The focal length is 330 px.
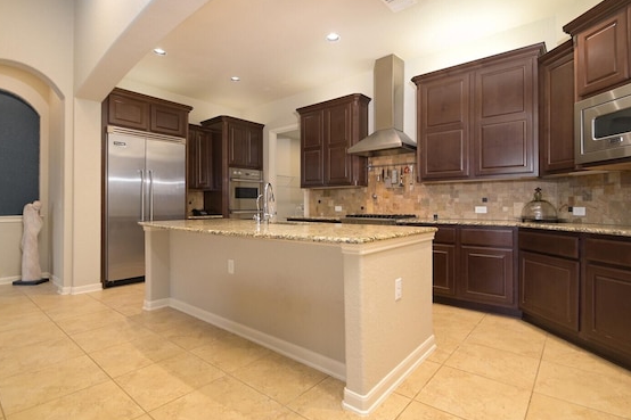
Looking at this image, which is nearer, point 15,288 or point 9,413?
point 9,413

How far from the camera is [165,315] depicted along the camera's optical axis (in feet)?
10.5

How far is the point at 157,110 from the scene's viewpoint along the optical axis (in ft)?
15.3

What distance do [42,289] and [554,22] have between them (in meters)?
6.66

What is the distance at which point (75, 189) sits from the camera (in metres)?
3.96

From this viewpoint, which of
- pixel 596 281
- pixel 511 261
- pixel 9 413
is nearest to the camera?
pixel 9 413

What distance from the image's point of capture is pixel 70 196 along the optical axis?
13.0 ft

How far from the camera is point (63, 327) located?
9.45 ft

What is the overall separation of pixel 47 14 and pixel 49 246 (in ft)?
10.2

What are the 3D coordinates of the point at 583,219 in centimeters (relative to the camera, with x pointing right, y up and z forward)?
(250, -8, 307)

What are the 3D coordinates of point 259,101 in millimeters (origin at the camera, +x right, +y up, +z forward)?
(-1071, 2063, 6147)

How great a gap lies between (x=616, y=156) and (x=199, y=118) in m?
5.80

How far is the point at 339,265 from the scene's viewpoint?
2.09m

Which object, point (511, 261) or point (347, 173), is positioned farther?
point (347, 173)

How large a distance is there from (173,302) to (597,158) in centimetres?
397

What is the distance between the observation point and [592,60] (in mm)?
2444

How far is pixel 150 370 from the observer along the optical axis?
2137 mm

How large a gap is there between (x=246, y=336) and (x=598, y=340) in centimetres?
255

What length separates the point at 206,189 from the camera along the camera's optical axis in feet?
18.9

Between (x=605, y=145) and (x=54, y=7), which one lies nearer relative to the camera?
(x=605, y=145)

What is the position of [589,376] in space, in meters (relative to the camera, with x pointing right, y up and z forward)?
(1.71, -1.04, 2.09)

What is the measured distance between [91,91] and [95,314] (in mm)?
2537

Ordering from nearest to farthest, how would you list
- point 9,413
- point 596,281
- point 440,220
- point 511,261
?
point 9,413
point 596,281
point 511,261
point 440,220
